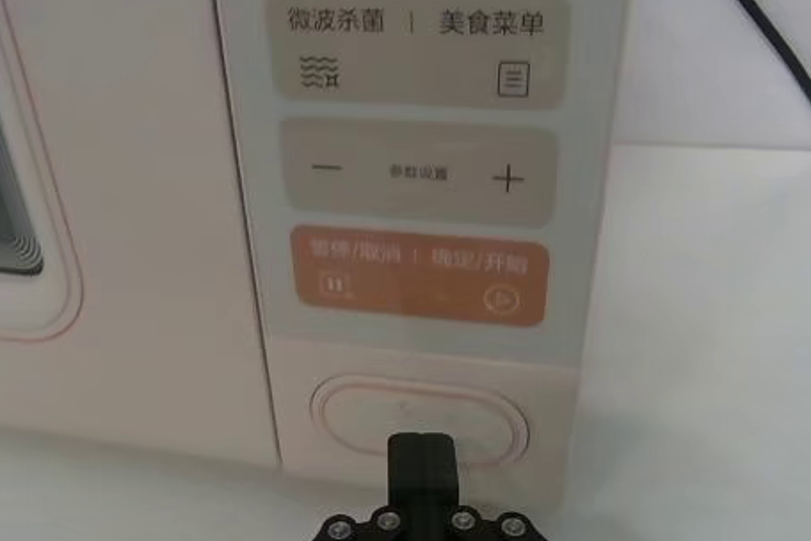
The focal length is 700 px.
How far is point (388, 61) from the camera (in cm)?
13.9
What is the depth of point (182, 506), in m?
0.216
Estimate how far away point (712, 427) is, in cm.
24.0
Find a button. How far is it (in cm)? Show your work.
Pixel: (360, 410)
Edges: (311, 407), (526, 435)
Size in the image = √((526 − 311)² + (435 − 407)²) = 217 px
Real size ≈ 5.8 cm
Distance = focal length × real size ÷ size in the image = 700 × 5.8 ÷ 217 = 18.7 cm
